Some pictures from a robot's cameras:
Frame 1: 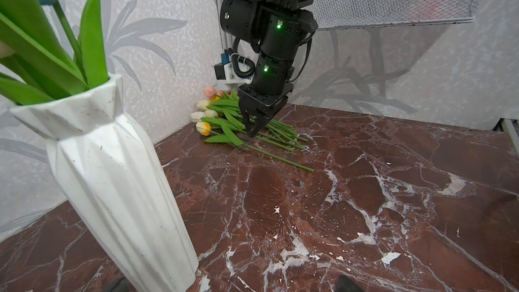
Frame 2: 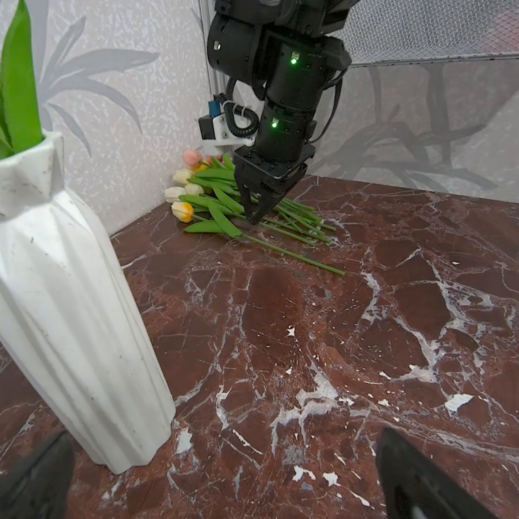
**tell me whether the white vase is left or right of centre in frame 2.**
left

